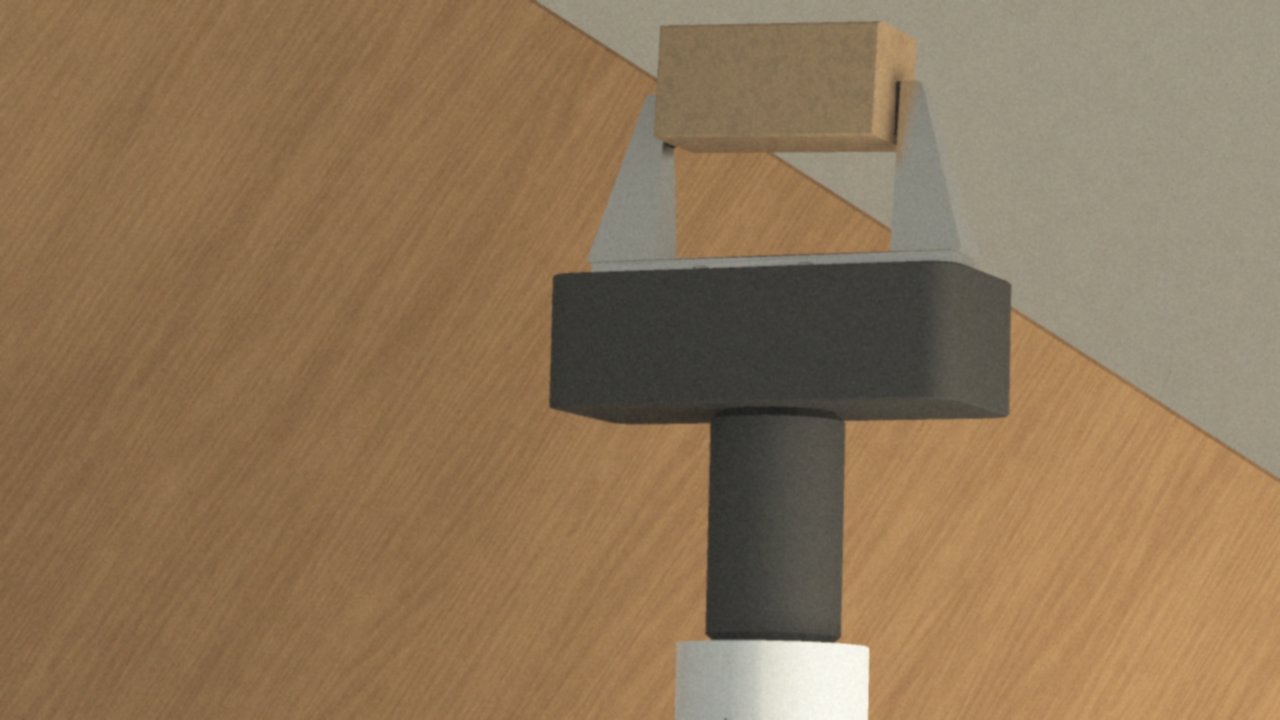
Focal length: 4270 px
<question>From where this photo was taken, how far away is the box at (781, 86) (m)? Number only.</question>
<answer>1.29</answer>
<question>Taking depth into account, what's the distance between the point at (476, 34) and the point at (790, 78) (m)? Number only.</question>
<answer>0.26</answer>
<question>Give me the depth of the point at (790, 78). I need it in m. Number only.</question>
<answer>1.29</answer>
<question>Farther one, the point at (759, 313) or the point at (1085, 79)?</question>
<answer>point at (1085, 79)</answer>
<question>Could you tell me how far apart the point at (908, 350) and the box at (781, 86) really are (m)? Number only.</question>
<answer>0.10</answer>
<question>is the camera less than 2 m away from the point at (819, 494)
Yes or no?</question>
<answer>yes</answer>
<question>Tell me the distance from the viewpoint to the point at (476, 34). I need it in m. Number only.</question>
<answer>1.52</answer>
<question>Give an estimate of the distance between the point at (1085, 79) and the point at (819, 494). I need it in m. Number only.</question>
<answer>1.23</answer>
